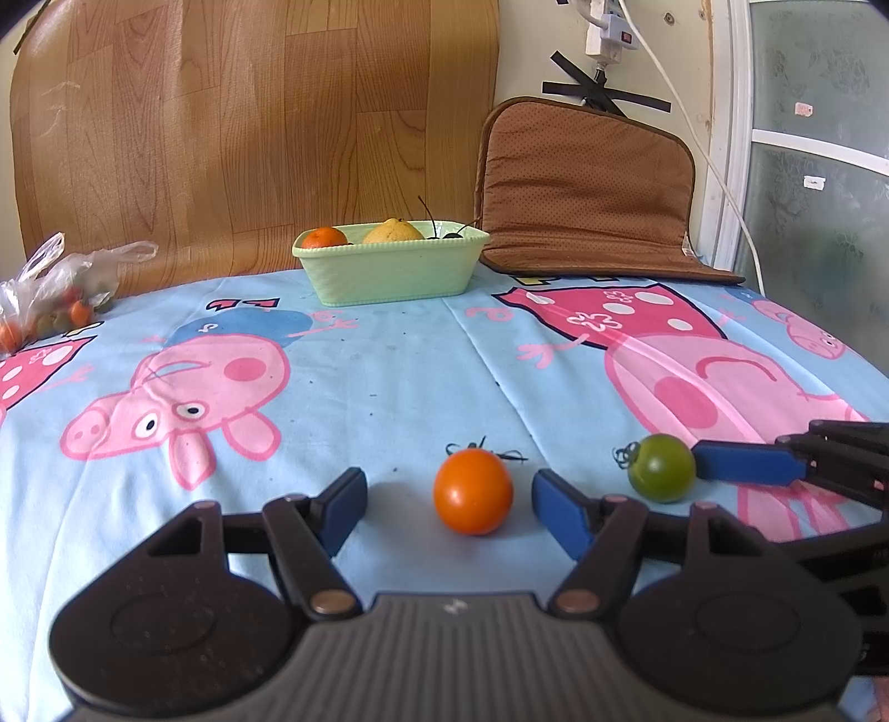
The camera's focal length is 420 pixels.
If the orange tomato @ (473, 492) were pushed toward the right edge of the photo, would it get horizontally farther from the orange fruit @ (324, 237)? Answer: Yes
Which way should the gripper drift, right or left, to steer clear of the brown cushion @ (589, 189)? Answer: Left
With the camera held level facing south, which way from centre lies the brown cushion @ (589, 189), west or east? Answer: West
